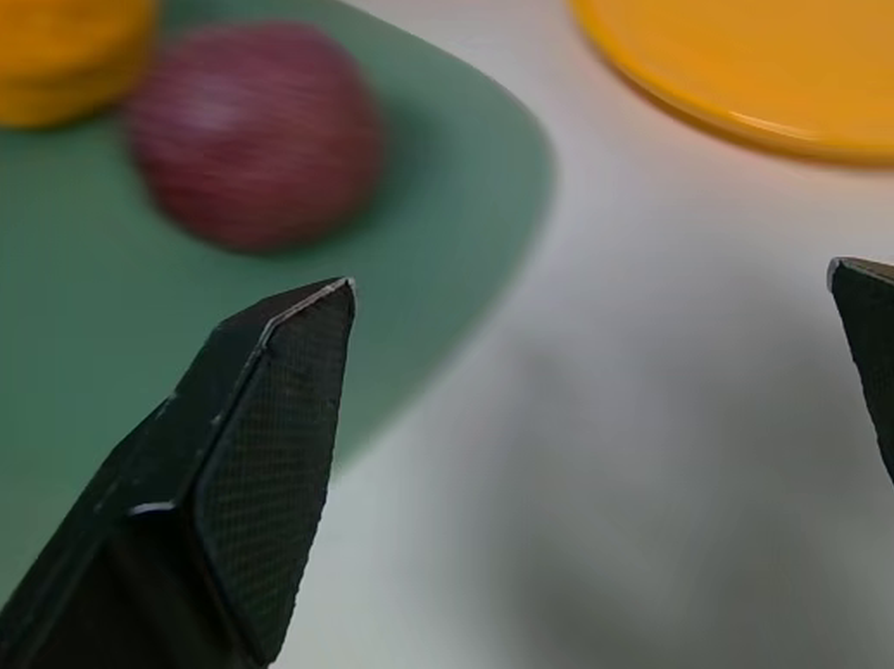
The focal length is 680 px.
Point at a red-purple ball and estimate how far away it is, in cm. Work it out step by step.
Location: (252, 125)
Endpoints: (147, 187), (360, 81)
Span in the image = sqrt((360 - 147)**2 + (187 - 81)**2) = 238 px
Physical span ~ 5.8 cm
Depth = focal length * physical span / span in the image = 680 * 5.8 / 238 = 16.6 cm
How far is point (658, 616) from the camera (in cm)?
13.8
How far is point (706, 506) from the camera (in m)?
0.150
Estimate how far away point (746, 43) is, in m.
0.255
